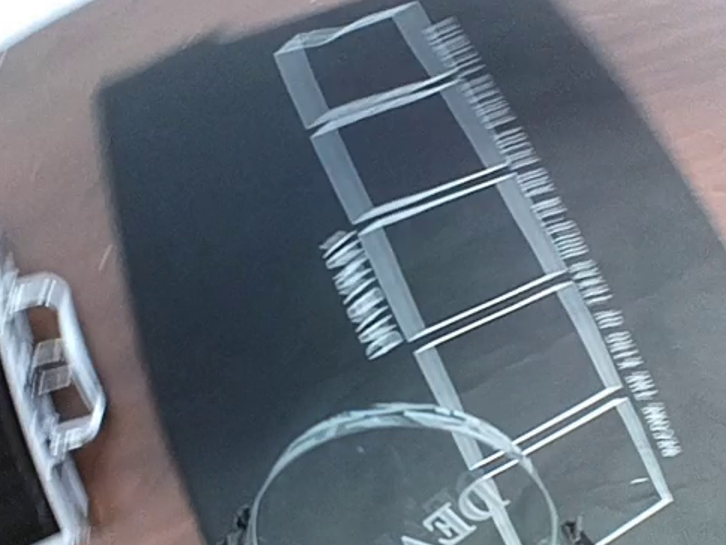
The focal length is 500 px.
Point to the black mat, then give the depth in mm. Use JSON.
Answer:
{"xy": [205, 223], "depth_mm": 297}

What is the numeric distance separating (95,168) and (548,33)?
0.355 m

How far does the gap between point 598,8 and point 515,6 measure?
91mm

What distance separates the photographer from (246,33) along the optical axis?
1.179 ft

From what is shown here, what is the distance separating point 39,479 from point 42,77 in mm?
328

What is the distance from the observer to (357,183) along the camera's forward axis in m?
0.308

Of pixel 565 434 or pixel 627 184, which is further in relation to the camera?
pixel 627 184

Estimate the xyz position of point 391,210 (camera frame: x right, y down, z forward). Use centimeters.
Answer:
(1.7, -3.7, 30.2)

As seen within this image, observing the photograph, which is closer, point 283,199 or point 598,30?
point 283,199

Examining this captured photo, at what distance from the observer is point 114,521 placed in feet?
0.807

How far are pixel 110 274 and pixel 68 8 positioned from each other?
0.303 m

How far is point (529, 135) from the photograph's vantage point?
0.321 metres

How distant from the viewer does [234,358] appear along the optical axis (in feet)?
0.890

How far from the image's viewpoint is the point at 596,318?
0.279 m

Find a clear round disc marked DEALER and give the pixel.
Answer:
(401, 524)

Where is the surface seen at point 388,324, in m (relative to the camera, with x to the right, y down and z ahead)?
(0.014, 0.029, 0.279)

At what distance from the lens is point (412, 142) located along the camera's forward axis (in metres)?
0.318

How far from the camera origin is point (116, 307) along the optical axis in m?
0.289

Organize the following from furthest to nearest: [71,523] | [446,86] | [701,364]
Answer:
1. [446,86]
2. [701,364]
3. [71,523]
